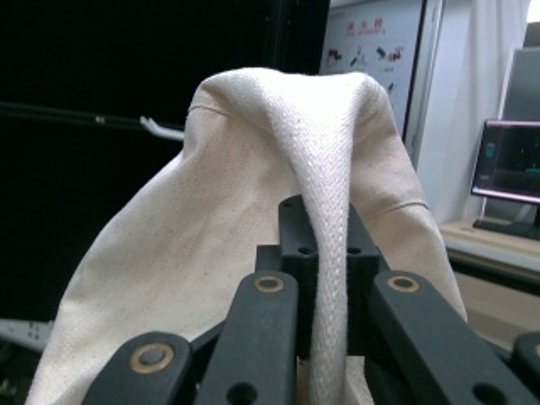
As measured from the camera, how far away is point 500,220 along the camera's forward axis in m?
1.73

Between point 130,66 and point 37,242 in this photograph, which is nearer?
point 37,242

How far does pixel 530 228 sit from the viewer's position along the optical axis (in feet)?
5.10

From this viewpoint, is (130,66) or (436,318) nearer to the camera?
(436,318)

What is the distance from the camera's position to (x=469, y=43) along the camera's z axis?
1.39m

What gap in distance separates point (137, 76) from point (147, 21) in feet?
0.60

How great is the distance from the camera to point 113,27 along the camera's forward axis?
1.14m

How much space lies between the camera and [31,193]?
1.08 meters

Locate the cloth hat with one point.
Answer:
(262, 220)

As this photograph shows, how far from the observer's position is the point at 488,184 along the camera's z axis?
1674mm

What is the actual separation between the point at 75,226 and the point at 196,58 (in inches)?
28.37

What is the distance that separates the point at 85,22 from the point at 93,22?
2.3 centimetres

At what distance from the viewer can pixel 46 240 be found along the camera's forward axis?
1132 millimetres

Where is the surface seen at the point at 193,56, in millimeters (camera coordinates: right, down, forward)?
(-278, -532, 1341)

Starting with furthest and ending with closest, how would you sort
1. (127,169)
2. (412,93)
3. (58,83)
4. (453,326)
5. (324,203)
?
(412,93) > (127,169) > (58,83) > (324,203) > (453,326)

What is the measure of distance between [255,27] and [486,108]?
1.13 metres

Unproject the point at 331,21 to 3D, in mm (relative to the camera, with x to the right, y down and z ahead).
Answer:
(286, -839, 1680)

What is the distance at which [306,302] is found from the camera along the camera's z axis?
8.1 cm
